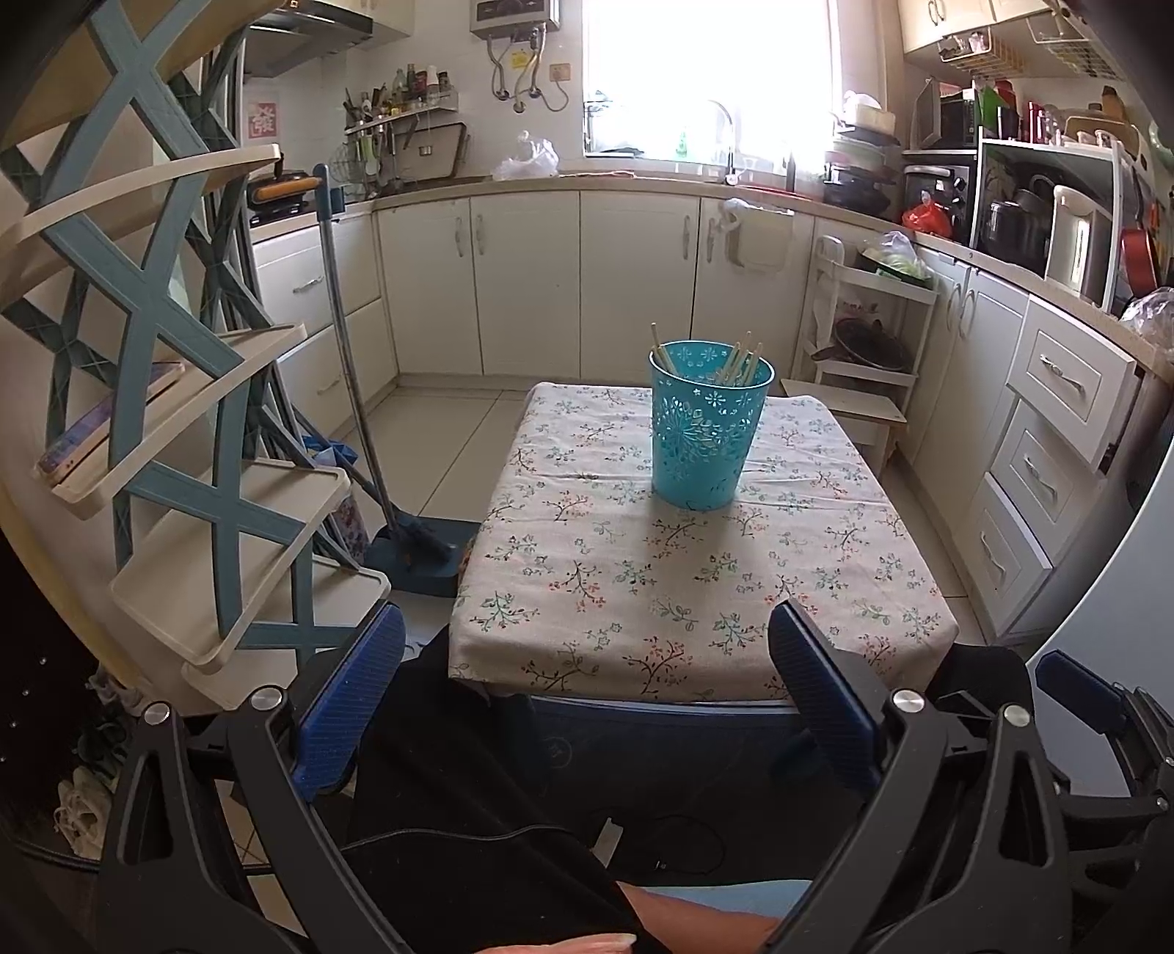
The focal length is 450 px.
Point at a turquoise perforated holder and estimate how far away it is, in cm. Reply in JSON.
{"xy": [705, 426], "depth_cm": 43.6}
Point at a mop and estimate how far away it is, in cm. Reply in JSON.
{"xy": [359, 411], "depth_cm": 67.1}
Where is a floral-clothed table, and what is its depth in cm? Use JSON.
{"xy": [698, 580], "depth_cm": 42.2}
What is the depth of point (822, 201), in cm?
145.8
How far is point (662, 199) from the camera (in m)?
1.19
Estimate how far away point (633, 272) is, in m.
1.35
